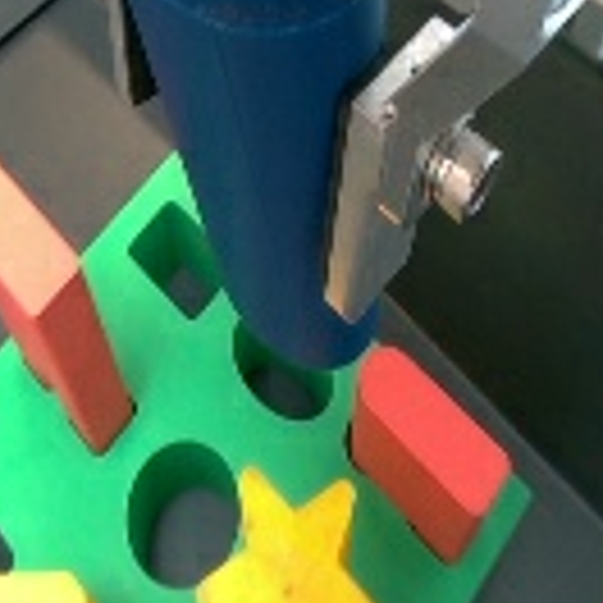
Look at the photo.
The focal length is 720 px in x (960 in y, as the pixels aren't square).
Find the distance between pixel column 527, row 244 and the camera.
approx. 13.7 inches

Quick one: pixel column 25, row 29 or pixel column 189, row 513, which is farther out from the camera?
pixel column 25, row 29

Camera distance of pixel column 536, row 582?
approx. 14.3 inches

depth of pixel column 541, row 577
approx. 14.4 inches

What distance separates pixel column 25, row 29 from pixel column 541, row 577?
approx. 17.1 inches

